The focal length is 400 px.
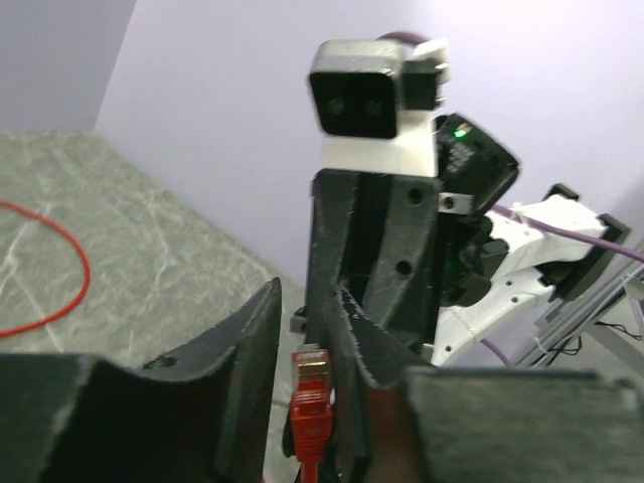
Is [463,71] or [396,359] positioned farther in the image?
[463,71]

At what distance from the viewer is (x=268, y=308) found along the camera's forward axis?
0.118 meters

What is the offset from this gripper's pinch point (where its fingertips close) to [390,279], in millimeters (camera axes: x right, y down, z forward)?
(35, -3, 15)

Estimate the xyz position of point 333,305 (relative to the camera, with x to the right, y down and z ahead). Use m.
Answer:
(0.004, 0.019, 0.121)

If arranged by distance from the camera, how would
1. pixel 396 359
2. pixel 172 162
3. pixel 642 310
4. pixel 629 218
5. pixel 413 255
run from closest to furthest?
pixel 396 359 → pixel 413 255 → pixel 642 310 → pixel 629 218 → pixel 172 162

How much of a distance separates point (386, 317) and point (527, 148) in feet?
1.957

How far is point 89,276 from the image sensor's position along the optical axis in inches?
20.40

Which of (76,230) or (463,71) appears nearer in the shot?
(76,230)

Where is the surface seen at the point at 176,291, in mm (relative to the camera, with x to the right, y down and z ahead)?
(-217, 71, 592)

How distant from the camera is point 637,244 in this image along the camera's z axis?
2.058 feet

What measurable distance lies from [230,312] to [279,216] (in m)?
0.242

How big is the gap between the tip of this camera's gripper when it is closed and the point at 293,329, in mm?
88

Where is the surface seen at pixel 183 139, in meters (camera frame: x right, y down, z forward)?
(-0.280, -0.214, 0.803)

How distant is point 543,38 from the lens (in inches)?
23.06

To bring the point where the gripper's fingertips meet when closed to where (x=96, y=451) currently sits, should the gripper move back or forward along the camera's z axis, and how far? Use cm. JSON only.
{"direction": "back", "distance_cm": 11.4}

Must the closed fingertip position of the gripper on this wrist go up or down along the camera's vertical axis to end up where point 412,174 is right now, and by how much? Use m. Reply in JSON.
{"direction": "up", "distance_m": 0.051}

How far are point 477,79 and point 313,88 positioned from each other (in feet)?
1.799

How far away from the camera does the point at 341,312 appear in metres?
0.112

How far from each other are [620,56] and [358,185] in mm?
615

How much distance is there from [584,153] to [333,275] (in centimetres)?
62.5

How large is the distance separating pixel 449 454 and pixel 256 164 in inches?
30.57

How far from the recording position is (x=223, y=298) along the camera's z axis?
64.0 cm

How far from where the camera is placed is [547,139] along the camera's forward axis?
625 mm

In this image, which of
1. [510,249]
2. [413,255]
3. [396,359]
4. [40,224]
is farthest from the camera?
[40,224]

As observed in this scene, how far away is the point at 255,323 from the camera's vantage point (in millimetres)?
102

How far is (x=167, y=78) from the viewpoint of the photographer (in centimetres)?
77.8

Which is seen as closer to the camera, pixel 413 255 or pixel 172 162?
pixel 413 255
